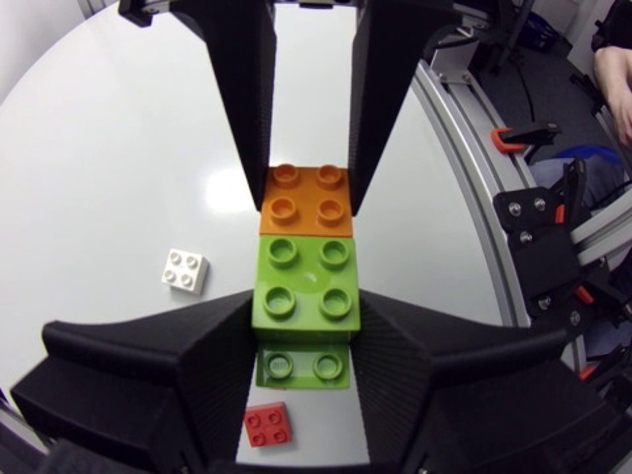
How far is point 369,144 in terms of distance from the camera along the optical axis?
0.303 ft

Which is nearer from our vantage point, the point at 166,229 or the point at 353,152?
the point at 353,152

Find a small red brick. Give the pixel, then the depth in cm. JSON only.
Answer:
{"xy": [266, 424], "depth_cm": 18.9}

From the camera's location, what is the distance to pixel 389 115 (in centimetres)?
8.7

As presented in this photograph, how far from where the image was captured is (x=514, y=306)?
0.723 feet

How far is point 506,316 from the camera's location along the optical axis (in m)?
0.23

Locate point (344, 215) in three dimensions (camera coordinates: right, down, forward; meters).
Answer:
(0.010, -0.008, 0.106)

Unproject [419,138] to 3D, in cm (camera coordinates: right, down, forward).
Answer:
(11.8, -10.9, 31.2)

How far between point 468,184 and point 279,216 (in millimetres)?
247

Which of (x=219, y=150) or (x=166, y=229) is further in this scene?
(x=219, y=150)

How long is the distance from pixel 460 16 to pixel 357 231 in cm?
21.2

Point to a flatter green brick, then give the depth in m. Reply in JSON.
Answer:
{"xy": [306, 366], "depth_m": 0.093}

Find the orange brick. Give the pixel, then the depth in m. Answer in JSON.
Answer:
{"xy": [306, 198], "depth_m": 0.112}

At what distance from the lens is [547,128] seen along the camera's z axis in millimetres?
244

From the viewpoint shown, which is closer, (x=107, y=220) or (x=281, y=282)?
(x=281, y=282)

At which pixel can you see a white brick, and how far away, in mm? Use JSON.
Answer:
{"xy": [186, 269], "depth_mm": 230}

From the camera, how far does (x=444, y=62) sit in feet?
0.95

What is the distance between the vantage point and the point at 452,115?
278mm

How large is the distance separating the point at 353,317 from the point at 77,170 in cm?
38.3

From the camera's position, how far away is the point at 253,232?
0.871 feet

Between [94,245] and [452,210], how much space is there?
1.222ft
